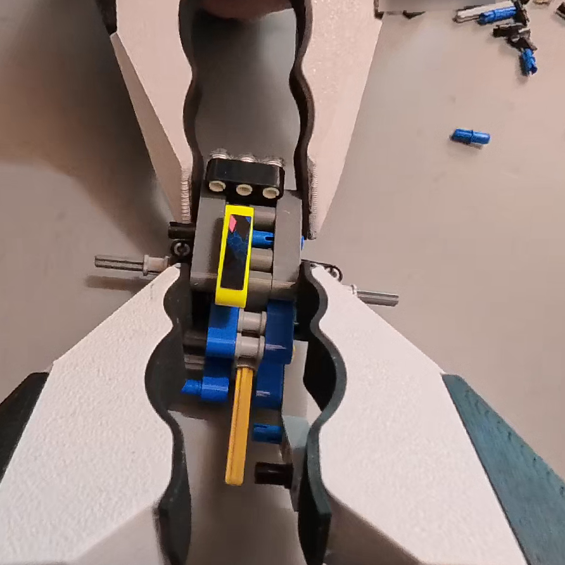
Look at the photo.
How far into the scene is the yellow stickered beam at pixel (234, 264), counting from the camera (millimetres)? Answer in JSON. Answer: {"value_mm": 133}
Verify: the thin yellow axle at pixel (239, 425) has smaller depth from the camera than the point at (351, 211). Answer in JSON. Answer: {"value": true}
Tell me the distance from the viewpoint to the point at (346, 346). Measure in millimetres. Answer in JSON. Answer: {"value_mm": 100}
